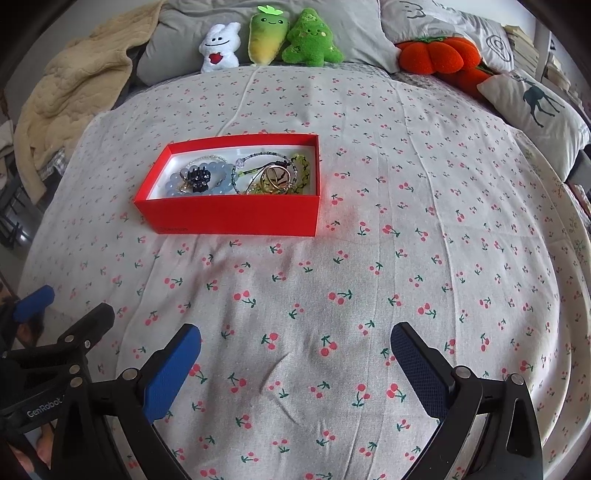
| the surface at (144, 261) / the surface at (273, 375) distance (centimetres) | 17.3 |
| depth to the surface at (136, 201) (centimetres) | 17.3 |
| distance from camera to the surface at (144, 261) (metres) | 0.202 |
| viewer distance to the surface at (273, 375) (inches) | 5.9 |
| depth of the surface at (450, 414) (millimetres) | 43 |
